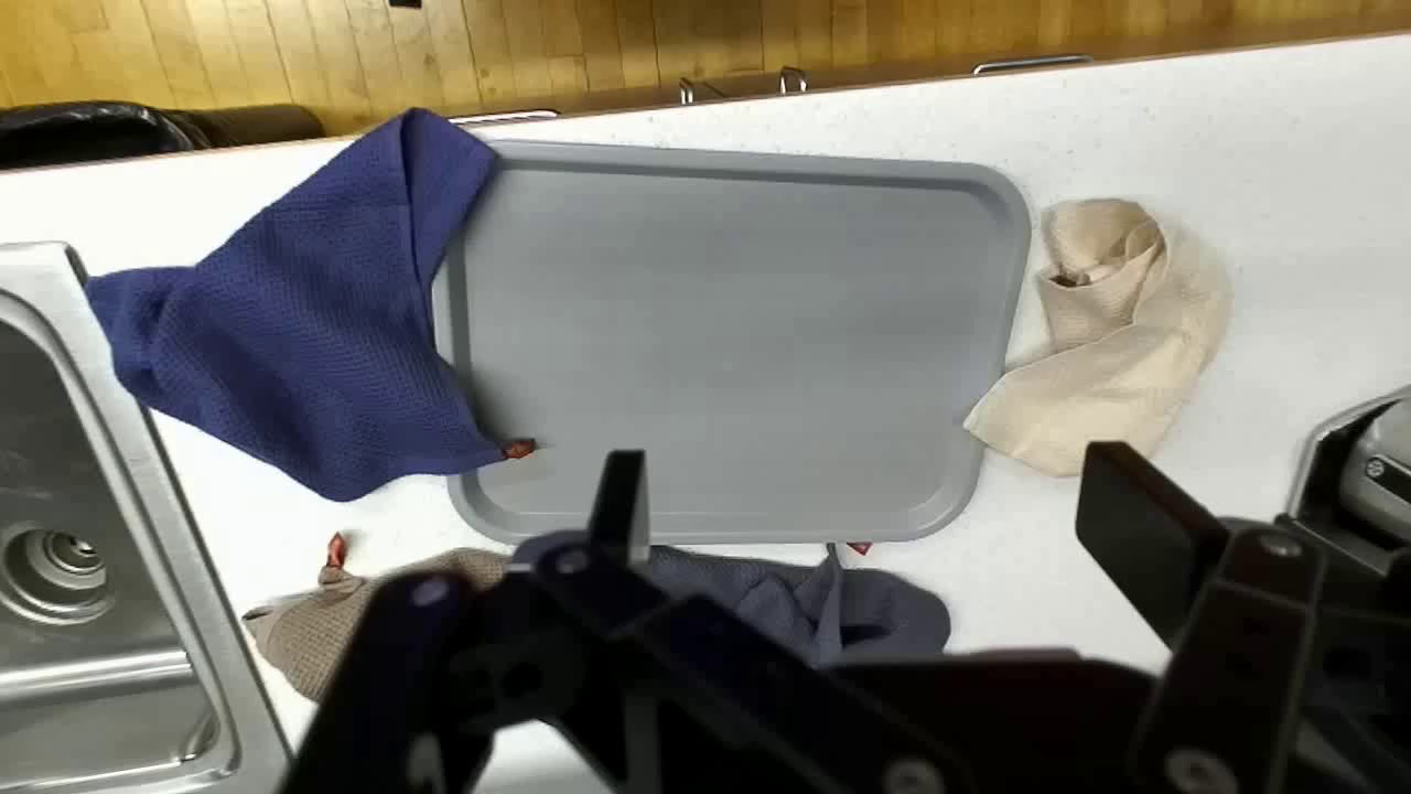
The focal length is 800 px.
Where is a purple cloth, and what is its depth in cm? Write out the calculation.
Position in the image: (321, 332)
Opposite edges: (273, 202), (416, 474)
Size in the image = sqrt((416 - 273)^2 + (474 - 202)^2) = 307 px
Physical size: about 20.6 cm
Depth = focal length * physical size / size in the image = 800 * 20.6 / 307 = 53.7 cm
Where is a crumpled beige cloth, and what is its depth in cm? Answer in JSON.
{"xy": [1124, 342], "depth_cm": 57.2}
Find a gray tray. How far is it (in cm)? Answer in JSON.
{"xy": [718, 310], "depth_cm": 58.1}
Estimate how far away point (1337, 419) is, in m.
0.671
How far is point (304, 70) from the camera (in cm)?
127.5
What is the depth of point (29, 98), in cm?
125.0
